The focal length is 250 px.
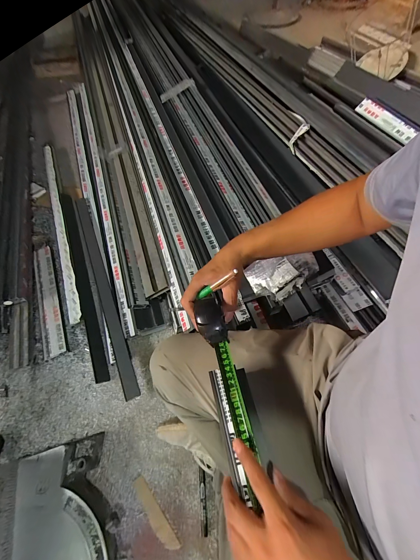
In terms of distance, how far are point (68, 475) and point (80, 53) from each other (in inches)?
92.93

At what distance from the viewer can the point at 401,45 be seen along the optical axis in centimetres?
140.9

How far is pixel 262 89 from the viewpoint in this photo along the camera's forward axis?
48.30 inches

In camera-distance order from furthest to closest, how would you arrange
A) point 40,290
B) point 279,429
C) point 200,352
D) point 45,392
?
point 40,290 → point 45,392 → point 200,352 → point 279,429

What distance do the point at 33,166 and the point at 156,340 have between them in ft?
4.013

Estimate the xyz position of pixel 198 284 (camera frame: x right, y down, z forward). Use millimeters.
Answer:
(-19, 8, 408)

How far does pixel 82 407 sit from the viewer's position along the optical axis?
27.23 inches

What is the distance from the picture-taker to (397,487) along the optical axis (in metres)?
0.201

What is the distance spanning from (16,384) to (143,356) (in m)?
0.378

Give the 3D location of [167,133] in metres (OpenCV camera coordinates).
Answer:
(-0.188, -0.644, 1.090)

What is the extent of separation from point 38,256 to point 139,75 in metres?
1.224

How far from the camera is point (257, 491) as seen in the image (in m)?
0.264

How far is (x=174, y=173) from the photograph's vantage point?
94.5 centimetres

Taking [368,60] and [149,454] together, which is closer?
[149,454]

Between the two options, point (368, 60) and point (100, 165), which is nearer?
point (100, 165)

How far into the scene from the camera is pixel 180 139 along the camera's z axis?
1042 mm

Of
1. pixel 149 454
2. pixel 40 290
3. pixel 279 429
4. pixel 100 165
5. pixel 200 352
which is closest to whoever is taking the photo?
pixel 279 429

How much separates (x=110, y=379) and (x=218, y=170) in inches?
29.89

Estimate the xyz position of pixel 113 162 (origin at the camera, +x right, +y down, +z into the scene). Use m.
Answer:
(-0.435, -0.527, 1.116)

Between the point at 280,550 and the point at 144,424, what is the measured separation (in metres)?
0.511

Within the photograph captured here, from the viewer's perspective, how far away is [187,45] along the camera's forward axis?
1669 mm

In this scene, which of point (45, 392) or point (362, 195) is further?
point (45, 392)

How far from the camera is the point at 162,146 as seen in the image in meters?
1.041
